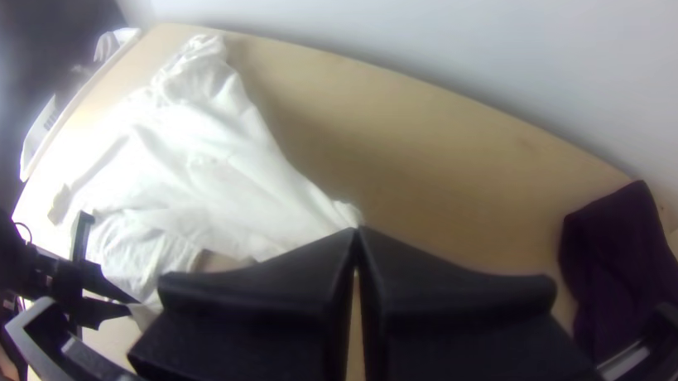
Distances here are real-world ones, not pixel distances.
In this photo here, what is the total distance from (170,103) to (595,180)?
0.593m

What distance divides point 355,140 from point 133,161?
0.334 metres

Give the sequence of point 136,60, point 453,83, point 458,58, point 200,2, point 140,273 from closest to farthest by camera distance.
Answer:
1. point 140,273
2. point 458,58
3. point 453,83
4. point 136,60
5. point 200,2

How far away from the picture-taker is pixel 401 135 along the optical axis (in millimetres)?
324

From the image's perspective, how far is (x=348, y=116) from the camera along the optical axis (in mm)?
344

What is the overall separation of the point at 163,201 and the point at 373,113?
0.954 ft

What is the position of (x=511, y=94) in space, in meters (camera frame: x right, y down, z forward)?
(0.289, -0.156, 0.395)

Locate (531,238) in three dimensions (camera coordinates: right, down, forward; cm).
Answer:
(20.1, 5.7, 24.9)

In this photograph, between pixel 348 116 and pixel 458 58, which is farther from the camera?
pixel 458 58

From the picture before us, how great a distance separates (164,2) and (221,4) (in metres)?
0.381

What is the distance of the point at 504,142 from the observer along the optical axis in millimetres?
305

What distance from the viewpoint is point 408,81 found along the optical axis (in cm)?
36.4

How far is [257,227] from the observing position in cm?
26.1

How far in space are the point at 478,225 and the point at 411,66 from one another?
0.330 m

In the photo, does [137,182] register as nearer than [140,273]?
No

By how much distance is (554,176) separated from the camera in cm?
27.5

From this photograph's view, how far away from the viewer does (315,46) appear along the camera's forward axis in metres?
0.550

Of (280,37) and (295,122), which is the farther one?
(280,37)

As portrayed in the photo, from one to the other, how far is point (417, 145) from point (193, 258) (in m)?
0.284

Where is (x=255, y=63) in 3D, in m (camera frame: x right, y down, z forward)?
(-0.139, -0.202, 0.415)

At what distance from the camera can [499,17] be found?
30.2 centimetres

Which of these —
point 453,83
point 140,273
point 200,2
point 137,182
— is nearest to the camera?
point 140,273

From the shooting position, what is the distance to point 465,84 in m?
0.434
